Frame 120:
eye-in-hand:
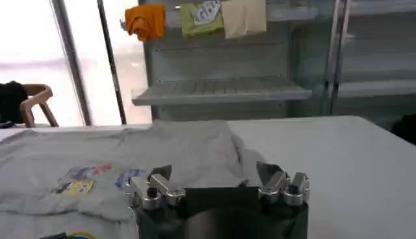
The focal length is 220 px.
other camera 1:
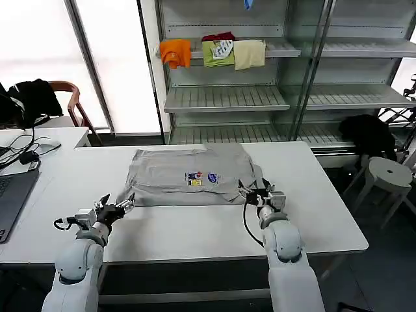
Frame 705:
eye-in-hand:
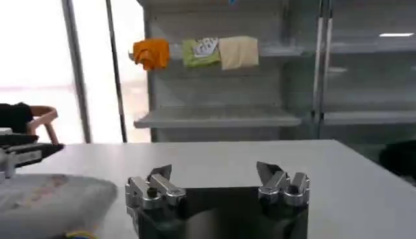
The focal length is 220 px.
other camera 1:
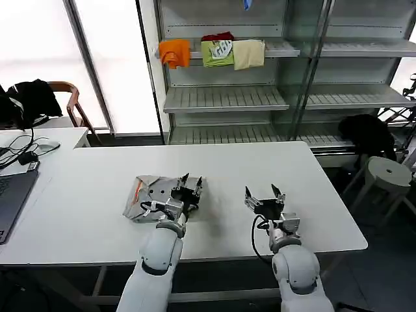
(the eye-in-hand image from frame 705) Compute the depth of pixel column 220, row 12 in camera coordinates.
4.6 feet.

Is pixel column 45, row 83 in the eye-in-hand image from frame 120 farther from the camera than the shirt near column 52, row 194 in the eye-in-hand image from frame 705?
Yes.

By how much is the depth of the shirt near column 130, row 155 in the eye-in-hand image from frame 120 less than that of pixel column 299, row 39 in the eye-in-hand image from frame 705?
2.5 feet.

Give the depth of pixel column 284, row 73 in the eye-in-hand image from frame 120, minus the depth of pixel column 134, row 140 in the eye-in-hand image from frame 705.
-1.4 feet.

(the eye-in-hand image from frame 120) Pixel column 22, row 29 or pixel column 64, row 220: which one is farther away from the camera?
Pixel column 22, row 29.

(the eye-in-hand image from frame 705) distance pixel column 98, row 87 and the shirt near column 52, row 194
5.3 feet.

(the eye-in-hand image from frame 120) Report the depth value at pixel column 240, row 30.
3.2 feet.

